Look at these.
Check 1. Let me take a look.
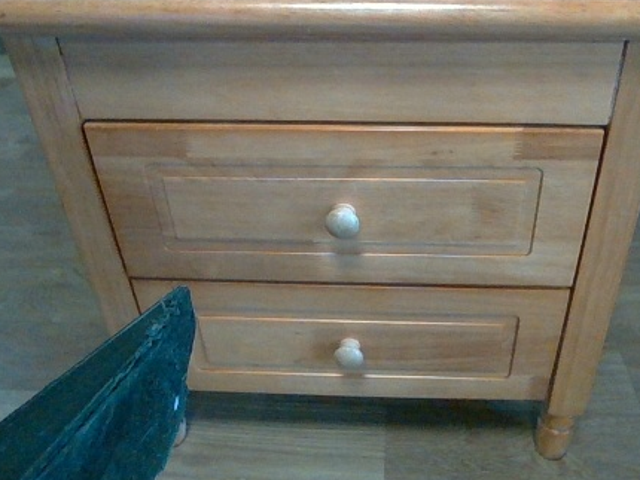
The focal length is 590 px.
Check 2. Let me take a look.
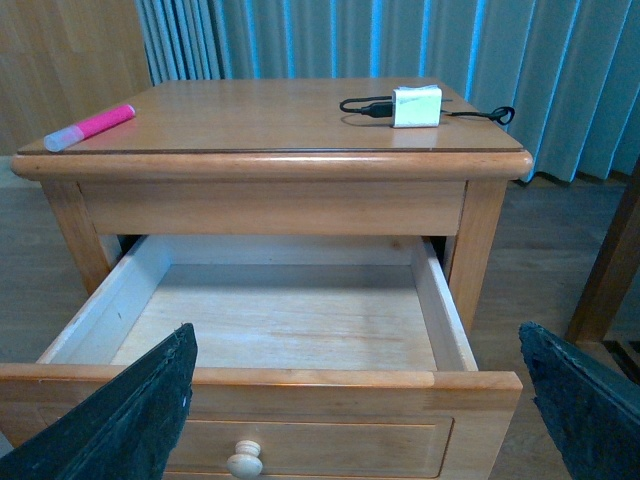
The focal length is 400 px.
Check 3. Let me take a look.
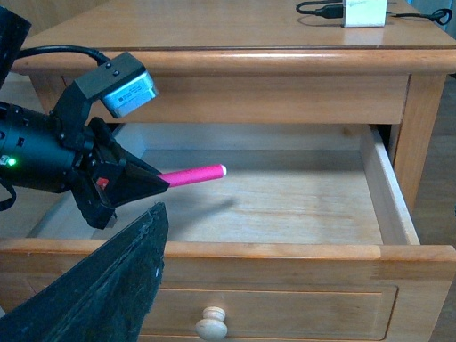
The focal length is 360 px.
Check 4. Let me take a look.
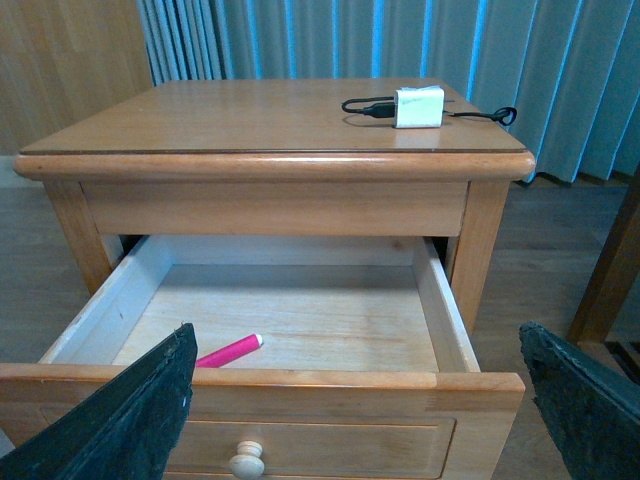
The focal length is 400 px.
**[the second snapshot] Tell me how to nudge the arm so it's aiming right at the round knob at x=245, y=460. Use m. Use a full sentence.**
Pointing the fingers straight at the round knob at x=245, y=460 calls for a shift of 0.060 m to the left and 0.197 m down.

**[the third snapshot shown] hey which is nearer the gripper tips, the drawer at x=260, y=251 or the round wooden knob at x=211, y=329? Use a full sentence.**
Checking the drawer at x=260, y=251 against the round wooden knob at x=211, y=329, the one nearer my gripper is the drawer.

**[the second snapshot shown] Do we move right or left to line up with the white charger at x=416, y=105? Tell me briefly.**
The white charger at x=416, y=105 lies to the gripper's right.

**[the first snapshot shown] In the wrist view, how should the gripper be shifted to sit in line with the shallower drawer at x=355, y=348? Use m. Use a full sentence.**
In its own frame, the gripper should go toward the shallower drawer at x=355, y=348 by 0.029 m to the left and 0.328 m down.

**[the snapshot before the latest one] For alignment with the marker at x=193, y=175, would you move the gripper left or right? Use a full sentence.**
With respect to the fingers, the marker at x=193, y=175 is located on the left.

